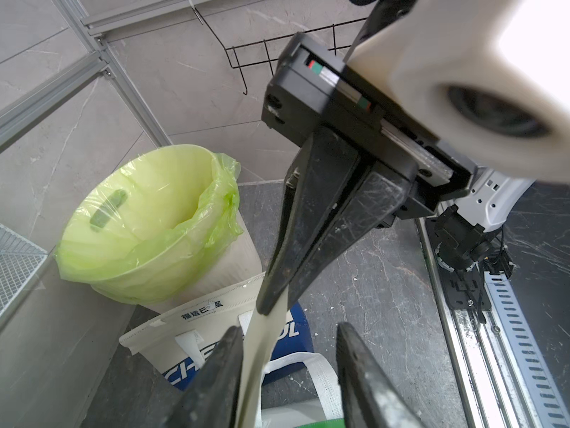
distance from camera to point <92, 87> (inches): 22.5
3D distance between point <92, 87> and point <209, 102> (inches): 10.6
distance point <371, 97> to point <326, 50> (inches): 1.1
depth to point <518, 246> (inches): 19.6
camera distance point <447, 270> minus point <354, 174> (inches): 15.3
point <209, 102> z-depth (inches): 26.2
d(point <354, 174>, point <447, 270>) (inches): 20.1
depth of point <371, 97> (inches): 4.0
